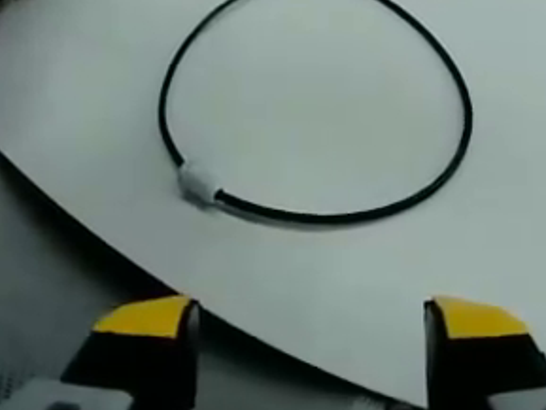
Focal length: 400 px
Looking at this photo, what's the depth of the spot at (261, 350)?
0.225 m.

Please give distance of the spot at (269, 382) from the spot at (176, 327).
0.122 m.

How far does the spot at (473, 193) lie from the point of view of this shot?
0.241 m.

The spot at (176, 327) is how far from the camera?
0.099 m.

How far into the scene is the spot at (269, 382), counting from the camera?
0.201 m.

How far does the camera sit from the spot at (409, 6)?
0.345 m.

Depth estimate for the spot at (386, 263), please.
0.231 m.

